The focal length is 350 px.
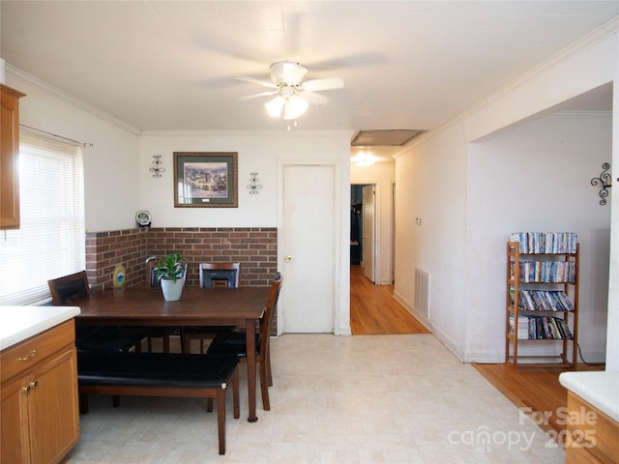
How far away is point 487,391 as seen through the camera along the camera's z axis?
2.71m

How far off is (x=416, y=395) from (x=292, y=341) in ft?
4.93

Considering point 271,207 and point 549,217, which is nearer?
point 549,217

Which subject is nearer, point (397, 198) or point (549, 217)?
point (549, 217)

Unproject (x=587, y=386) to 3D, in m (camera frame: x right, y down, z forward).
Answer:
(1.08, 0.60, 1.34)

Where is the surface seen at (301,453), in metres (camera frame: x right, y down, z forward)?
(-0.05, 1.29, 2.01)

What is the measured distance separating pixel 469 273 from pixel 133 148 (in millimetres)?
3677

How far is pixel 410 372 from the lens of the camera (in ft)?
9.90

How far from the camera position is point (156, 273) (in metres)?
3.23

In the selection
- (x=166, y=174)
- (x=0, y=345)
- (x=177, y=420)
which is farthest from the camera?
(x=166, y=174)

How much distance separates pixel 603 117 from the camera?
3143mm

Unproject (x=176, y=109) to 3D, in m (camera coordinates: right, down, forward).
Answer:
(-1.19, -1.09, 3.09)

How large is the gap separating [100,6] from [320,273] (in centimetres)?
309

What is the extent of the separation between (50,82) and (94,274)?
1.52m

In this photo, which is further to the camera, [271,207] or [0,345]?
[271,207]

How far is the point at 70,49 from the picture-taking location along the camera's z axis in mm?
1981

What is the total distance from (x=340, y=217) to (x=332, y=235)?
242 mm

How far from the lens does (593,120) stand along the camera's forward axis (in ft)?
10.4

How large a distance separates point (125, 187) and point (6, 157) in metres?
1.78

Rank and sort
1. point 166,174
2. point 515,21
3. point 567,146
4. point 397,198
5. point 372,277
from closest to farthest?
point 515,21 → point 567,146 → point 166,174 → point 397,198 → point 372,277

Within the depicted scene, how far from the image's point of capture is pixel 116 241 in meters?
3.32

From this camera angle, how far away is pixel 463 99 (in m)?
2.80

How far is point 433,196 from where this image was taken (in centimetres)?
401
